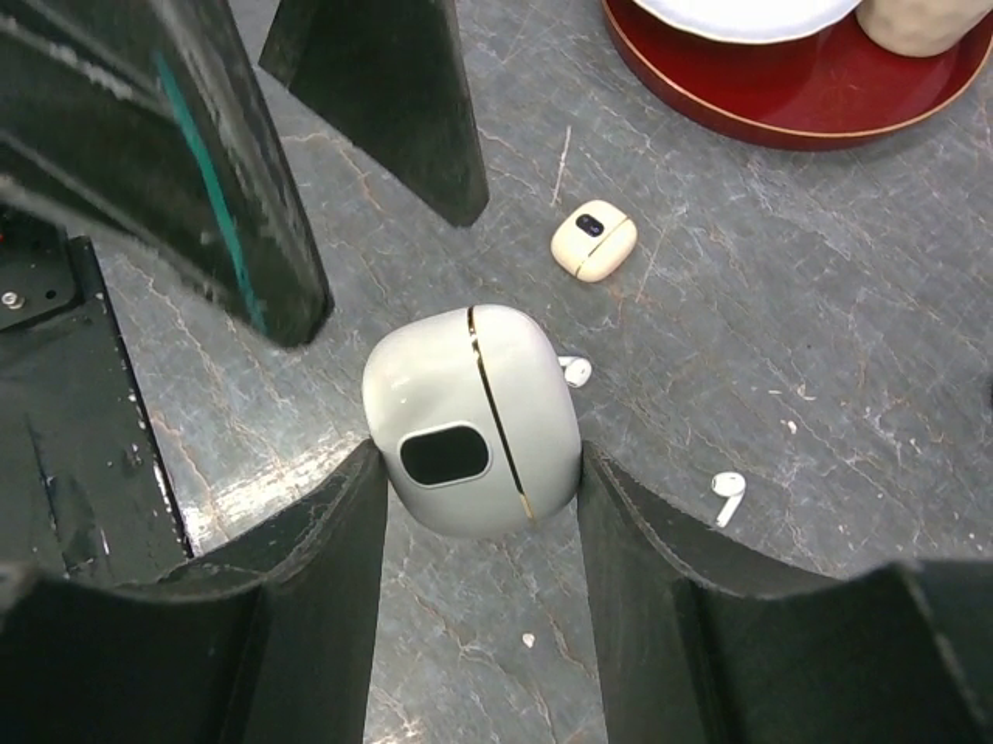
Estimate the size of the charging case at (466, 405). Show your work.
Actual span ≈ 5.1 cm
Endpoints: (437, 316), (509, 531)
Apparent span = sqrt((509 - 437)^2 + (531 - 316)^2) = 227 px
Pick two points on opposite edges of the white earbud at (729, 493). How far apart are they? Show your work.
Actual span ≈ 2.5 cm
Endpoints: (726, 471), (732, 515)
Apparent span = sqrt((732 - 726)^2 + (515 - 471)^2) = 44 px
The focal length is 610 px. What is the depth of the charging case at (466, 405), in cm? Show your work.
Depth = focal length * actual span / apparent span = 610 * 5.1 / 227 = 13.7 cm
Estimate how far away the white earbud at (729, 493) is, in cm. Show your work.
Depth = focal length * actual span / apparent span = 610 * 2.5 / 44 = 34.7 cm
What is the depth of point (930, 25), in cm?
42.7
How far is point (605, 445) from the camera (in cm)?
36.4
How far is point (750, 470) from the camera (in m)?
0.36
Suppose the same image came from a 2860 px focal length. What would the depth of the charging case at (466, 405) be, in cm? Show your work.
Depth = focal length * actual span / apparent span = 2860 * 5.1 / 227 = 64.3 cm
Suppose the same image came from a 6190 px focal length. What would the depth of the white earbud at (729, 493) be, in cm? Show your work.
Depth = focal length * actual span / apparent span = 6190 * 2.5 / 44 = 351.7 cm
